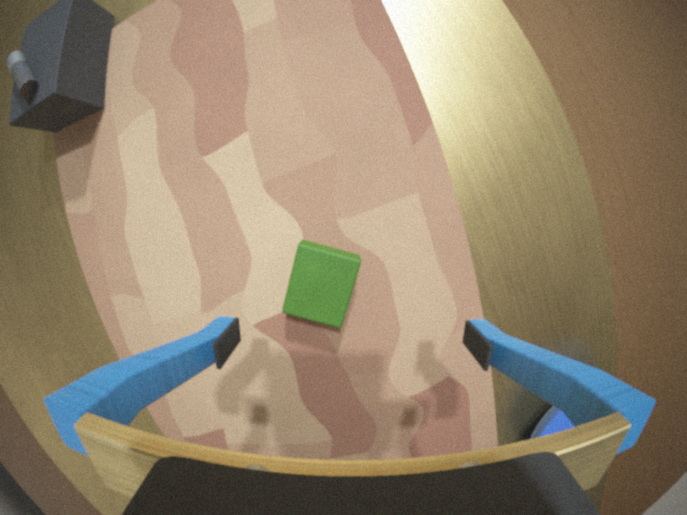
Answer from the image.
- distance from camera to the block near [321, 283]: 17 cm
- more distant: the spot at pixel [291, 450] or the box near [68, 69]: The spot at pixel [291, 450]
- the block near [321, 283] to the box near [68, 69] dist: 22 cm
- z offset the spot at pixel [84, 373] from the spot at pixel [487, 30]: 5 cm
- 3D distance between the spot at pixel [574, 186] and the spot at pixel [309, 34]: 21 cm
- lens-to-spot at pixel [247, 357] distance: 20 cm
